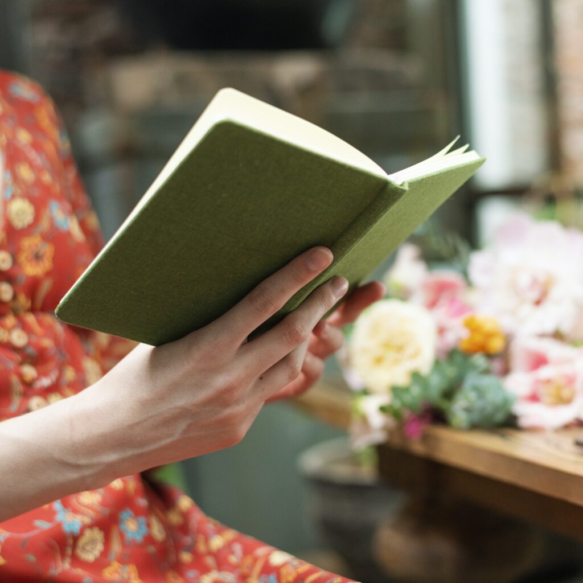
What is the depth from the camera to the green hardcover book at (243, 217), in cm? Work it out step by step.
Edge pixels: (56, 314), (481, 159)
Actual size parallel to the image plane: about 31.0 cm
Size in pixels = sqrt((481 - 56)^2 + (314 - 159)^2) = 452 px
Focal length: about 720 px
Depth = focal length * actual size / size in pixels = 720 * 31.0 / 452 = 49.4 cm
